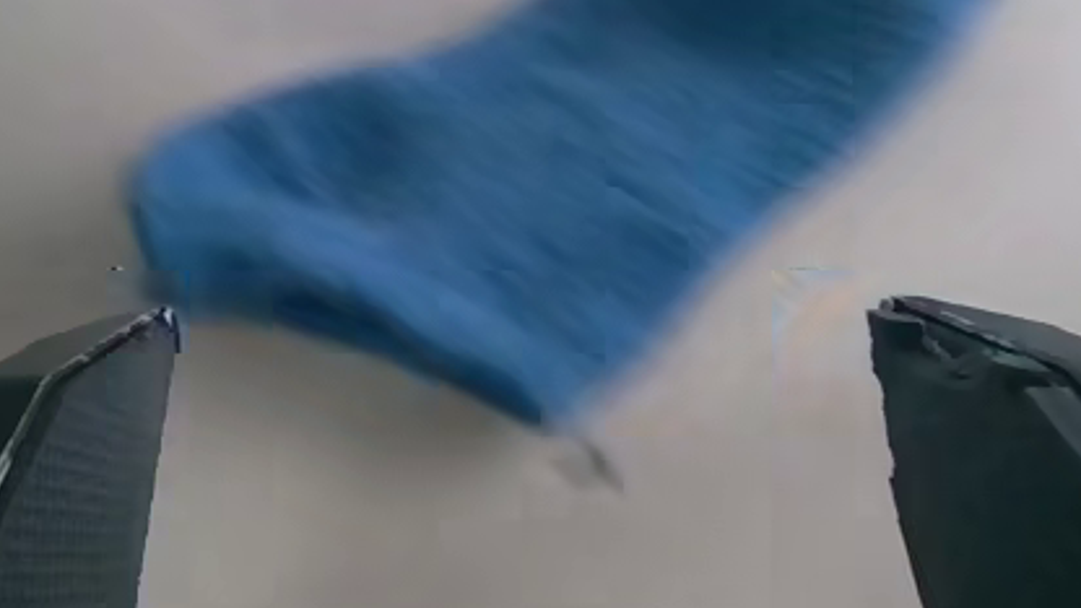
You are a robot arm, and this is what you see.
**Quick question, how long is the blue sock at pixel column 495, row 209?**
15.4 cm.

